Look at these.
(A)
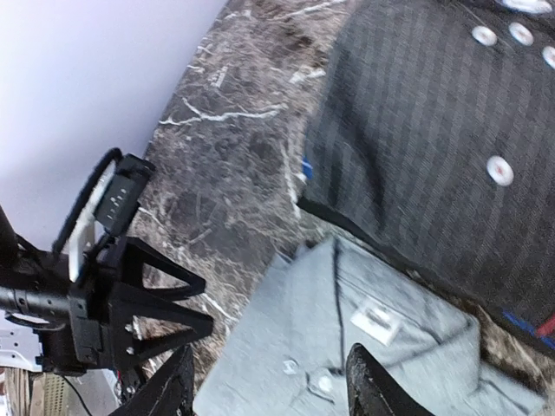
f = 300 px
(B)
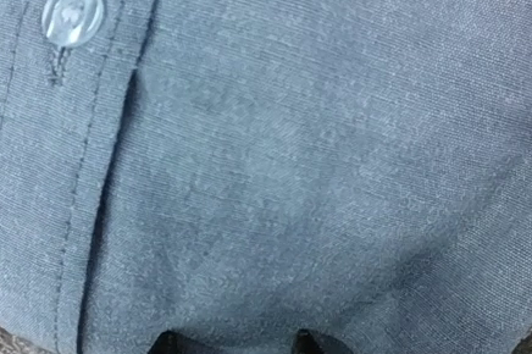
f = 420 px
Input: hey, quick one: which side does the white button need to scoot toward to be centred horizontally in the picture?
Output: right
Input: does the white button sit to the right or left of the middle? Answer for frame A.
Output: right
